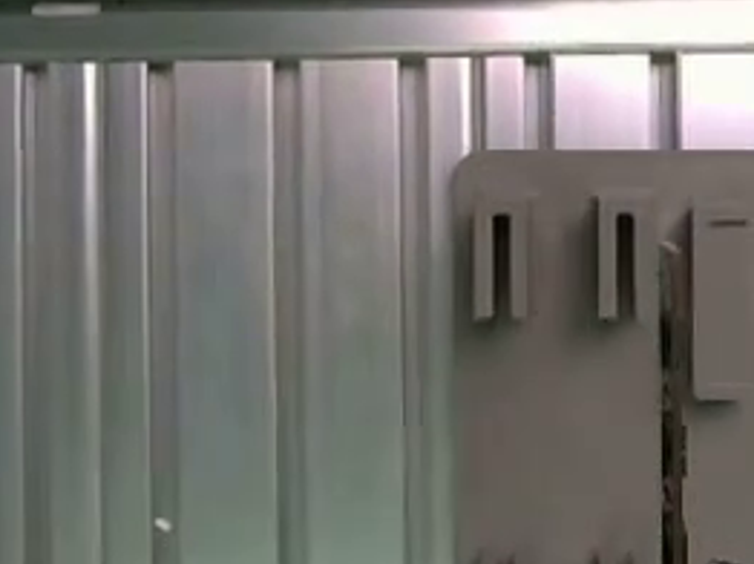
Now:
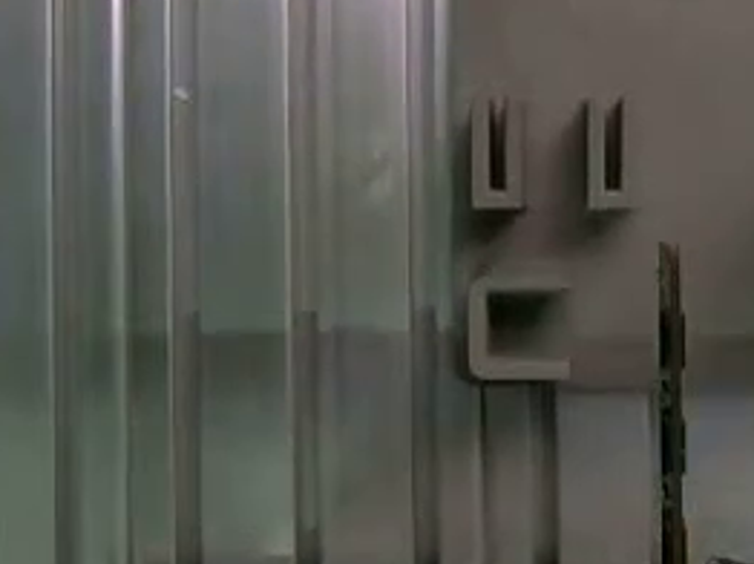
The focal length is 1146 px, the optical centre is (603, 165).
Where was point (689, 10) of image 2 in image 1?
[705, 452]
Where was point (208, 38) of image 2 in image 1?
[191, 476]
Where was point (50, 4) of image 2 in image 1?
[21, 440]
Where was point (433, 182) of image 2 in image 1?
out of view
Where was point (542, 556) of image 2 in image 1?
out of view
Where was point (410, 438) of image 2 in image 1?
out of view
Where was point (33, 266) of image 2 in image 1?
out of view
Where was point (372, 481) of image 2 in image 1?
out of view
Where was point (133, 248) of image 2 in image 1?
out of view
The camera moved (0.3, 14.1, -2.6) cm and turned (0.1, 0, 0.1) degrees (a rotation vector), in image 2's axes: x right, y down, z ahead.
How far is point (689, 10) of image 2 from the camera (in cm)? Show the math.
Same point in image 1: (705, 452)
Lens distortion: small
Corrected for the turn = (705, 452) rotated by (-0.1, 0, -0.1) degrees = (706, 454)
Shift in y = 454 − 10 = 444 px
Pixels from centre = 454 − 165 = 289 px
Depth = (focal length × move down − pixels from centre × move ahead) / shift = (1146 × 14.1 − 289 × (-2.6)) / 444 = (16158.6 − (-751.4)) / 444 = 16910 / 444 = 38.1 cm
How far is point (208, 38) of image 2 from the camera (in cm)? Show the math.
Same point in image 1: (191, 476)
Lens distortion: small
Corrected for the turn = (191, 476) rotated by (-0.1, 0, -0.1) degrees = (191, 479)
Shift in y = 479 − 38 = 441 px
Pixels from centre = 479 − 165 = 314 px
Depth = (focal length × move down − pixels from centre × move ahead) / shift = (1146 × 14.1 − 314 × (-2.6)) / 441 = (16158.6 − (-816.4)) / 441 = 16975 / 441 = 38.5 cm
